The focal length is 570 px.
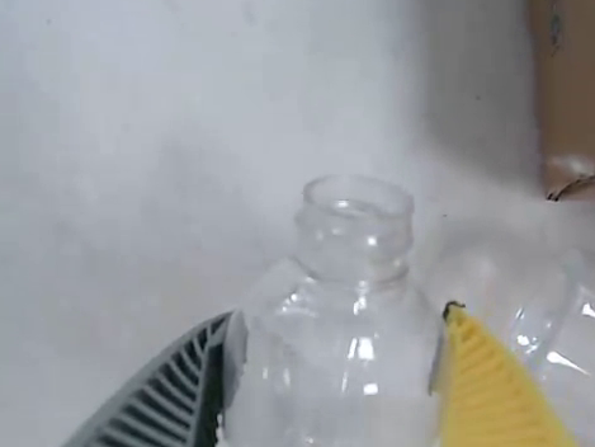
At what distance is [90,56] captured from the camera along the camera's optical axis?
0.195 meters

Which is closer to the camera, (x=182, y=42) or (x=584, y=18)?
(x=584, y=18)

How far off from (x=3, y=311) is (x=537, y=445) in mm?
166

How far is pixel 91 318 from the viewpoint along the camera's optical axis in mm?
184

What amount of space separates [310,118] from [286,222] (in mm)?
34

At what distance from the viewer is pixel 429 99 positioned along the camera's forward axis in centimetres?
18.1

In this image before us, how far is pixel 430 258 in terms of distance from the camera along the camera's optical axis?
0.175m

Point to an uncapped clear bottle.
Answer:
(357, 229)

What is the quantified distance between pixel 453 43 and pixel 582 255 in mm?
76

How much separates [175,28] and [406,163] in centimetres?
8.9

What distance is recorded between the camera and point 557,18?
0.502ft

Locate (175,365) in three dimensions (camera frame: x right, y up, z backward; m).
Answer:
(-0.023, -0.027, -0.110)

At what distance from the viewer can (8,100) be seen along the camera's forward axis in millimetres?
197

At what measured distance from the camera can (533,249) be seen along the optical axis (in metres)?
0.172

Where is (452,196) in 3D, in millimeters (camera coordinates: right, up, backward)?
(48, 8, -176)

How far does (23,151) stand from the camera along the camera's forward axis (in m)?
0.194

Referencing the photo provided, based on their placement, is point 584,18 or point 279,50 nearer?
point 584,18
